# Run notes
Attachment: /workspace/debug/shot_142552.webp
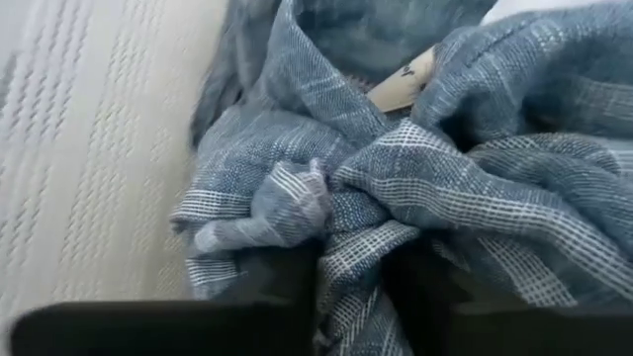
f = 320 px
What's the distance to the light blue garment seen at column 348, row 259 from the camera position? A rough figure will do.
Around 8 cm.
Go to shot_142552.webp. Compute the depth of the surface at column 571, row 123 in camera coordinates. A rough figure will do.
Roughly 10 cm.
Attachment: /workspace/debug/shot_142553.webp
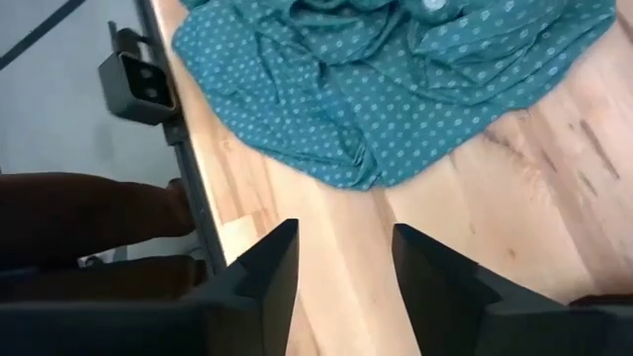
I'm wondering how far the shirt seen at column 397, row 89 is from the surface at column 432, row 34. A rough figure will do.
approx 4 cm
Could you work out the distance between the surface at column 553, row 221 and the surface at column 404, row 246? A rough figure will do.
Best guess: 14 cm.
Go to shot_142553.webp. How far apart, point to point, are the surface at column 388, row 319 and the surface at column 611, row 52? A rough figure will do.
My estimate is 20 cm.
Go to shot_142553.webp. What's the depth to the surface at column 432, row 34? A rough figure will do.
18 cm.
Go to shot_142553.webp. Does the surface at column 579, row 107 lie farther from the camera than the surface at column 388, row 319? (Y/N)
N
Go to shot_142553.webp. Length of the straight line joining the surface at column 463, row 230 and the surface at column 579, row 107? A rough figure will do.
Estimated: 9 cm.
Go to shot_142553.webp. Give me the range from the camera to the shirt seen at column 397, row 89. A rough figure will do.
Estimated at 21 cm.
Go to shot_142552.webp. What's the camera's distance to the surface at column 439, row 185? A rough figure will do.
Roughly 8 cm.
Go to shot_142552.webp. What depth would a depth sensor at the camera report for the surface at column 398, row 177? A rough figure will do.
It's about 8 cm away.
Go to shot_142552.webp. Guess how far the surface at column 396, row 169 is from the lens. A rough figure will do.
Looks like 8 cm.
